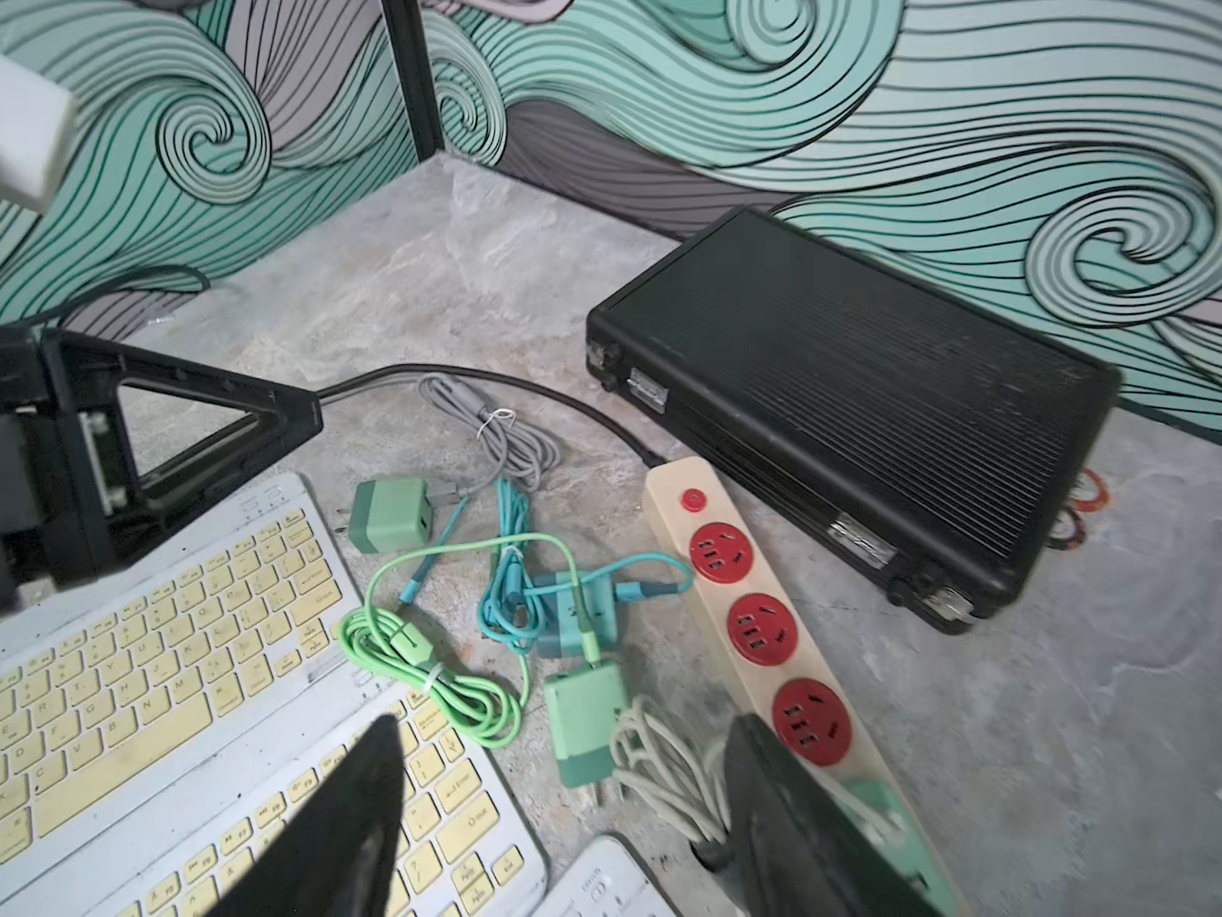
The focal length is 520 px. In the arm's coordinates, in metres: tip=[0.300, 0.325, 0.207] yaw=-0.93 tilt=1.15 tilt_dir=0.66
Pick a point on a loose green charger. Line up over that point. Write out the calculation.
Loose green charger: at (585, 727)
Spot straight below the gripper: (570, 847)
Error right in the picture ~ 0.007 m
Error up in the picture ~ 0.042 m
Picture right, in the arm's axes = (cos(yaw), sin(yaw)) = (cos(-0.93), sin(-0.93)) = (0.598, -0.802)
Picture up, in the arm's axes = (-sin(yaw), cos(yaw)) = (0.802, 0.598)
Move = error right * picture right + error up * picture up = 0.007 * (0.598, -0.802) + 0.042 * (0.802, 0.598) = (0.038, 0.020) m
New position = tip + move = (0.300, 0.325) + (0.038, 0.020) = (0.338, 0.345) m
Distance to move = sqrt(0.038**2 + 0.020**2) = 0.043 m
Lined up before the move (within 0.02 m)? 0.043 >= 0.02, so no
